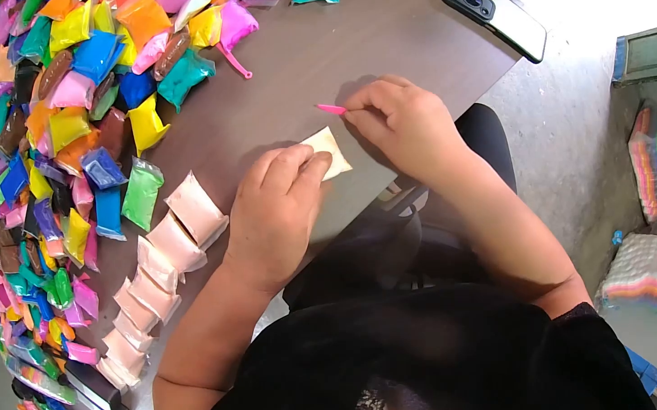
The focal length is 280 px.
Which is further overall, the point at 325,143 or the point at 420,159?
the point at 325,143

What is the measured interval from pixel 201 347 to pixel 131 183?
200mm

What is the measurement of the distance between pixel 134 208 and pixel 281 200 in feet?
0.65

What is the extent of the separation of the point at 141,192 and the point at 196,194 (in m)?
0.08

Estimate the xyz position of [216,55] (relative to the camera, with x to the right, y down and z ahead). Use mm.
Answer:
(-133, -170, 266)

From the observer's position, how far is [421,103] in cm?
21.4

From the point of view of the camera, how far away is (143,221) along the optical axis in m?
0.28

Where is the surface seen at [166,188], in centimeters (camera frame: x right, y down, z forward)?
(-18.8, -2.1, 28.2)

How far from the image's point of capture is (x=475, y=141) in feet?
1.45

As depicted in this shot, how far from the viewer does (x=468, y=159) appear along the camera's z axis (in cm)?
22.9

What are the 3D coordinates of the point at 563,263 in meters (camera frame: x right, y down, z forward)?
(0.247, 0.061, 0.212)

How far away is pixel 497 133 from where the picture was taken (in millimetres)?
437

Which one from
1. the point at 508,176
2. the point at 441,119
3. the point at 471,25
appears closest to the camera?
the point at 441,119

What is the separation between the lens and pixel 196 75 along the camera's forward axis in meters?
0.26

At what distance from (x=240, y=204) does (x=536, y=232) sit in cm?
28.5

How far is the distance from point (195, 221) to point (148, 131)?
115 mm

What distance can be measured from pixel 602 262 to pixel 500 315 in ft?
5.51

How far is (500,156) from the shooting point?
1.402ft

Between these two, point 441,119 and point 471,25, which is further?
point 471,25

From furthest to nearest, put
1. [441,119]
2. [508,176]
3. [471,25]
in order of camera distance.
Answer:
[508,176] → [471,25] → [441,119]

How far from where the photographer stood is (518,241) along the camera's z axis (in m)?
0.22

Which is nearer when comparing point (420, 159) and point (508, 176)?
point (420, 159)

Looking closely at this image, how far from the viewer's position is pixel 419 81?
283mm
